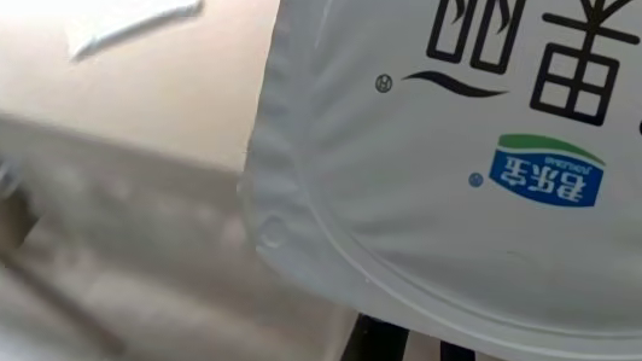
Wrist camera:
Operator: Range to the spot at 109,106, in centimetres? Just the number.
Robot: 75
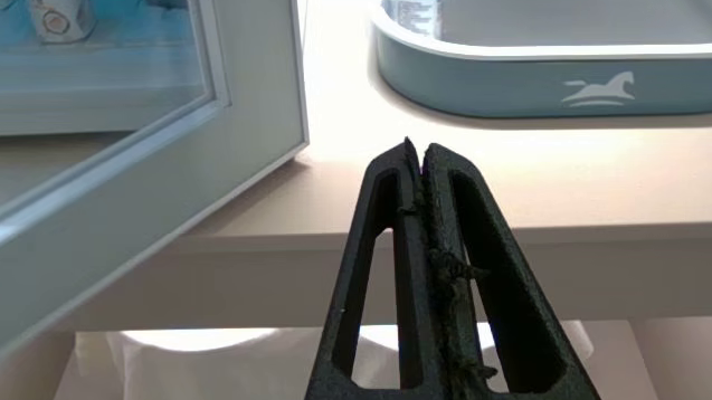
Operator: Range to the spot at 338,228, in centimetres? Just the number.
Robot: 48
